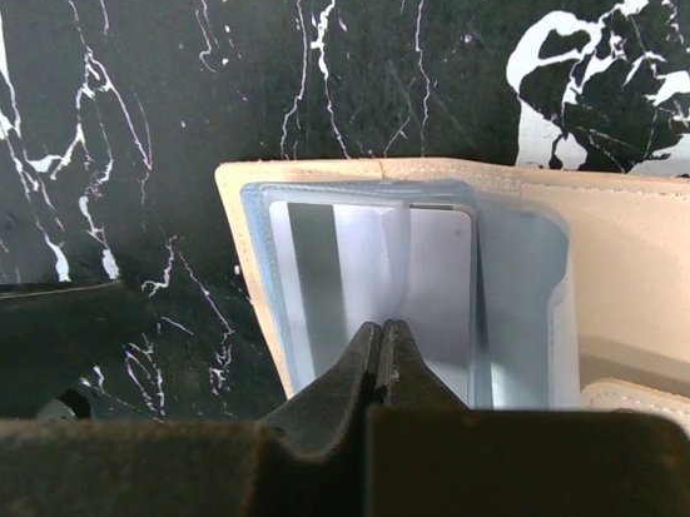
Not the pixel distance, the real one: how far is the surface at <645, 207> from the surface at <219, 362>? About 17.9 centimetres.
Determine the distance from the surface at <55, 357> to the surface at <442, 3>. About 13.5 centimetres.
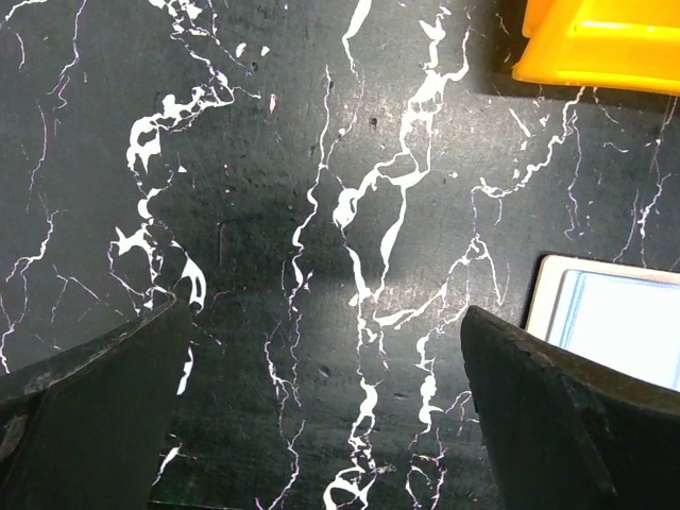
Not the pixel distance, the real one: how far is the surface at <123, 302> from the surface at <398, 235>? About 15.0 centimetres.
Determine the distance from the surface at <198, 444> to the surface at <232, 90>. About 19.4 centimetres.
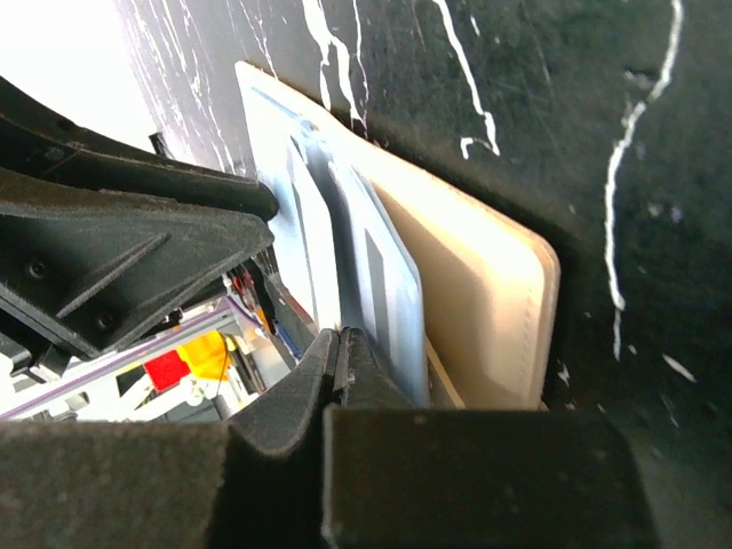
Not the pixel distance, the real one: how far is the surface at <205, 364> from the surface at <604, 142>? About 104.1 centimetres.
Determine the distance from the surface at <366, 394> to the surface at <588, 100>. About 5.9 centimetres.
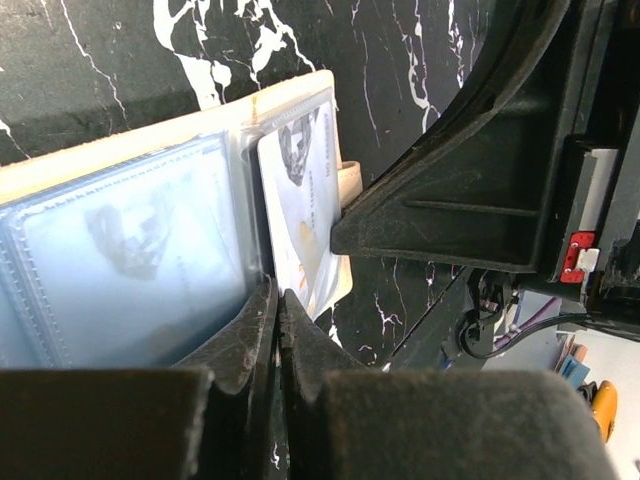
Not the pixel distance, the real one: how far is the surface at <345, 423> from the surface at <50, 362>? About 9.3 centimetres.
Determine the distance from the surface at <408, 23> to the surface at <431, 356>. About 22.7 centimetres.
